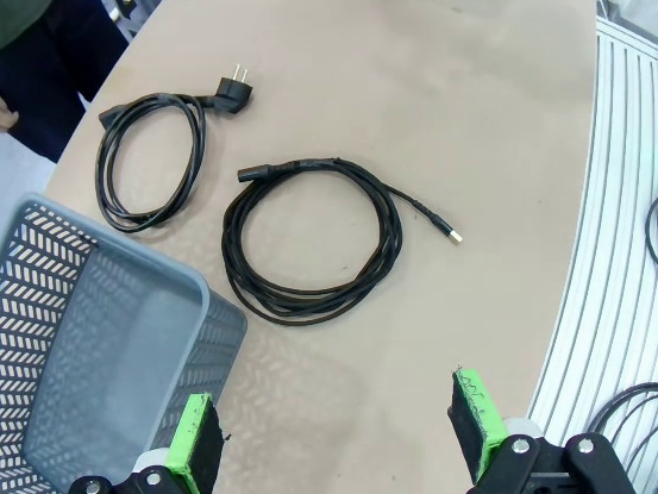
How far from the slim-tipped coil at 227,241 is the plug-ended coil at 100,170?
7.2 in.

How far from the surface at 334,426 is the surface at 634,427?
17.2 in.

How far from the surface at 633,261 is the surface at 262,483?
22.2 in.

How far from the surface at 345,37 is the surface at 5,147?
74.9 in.

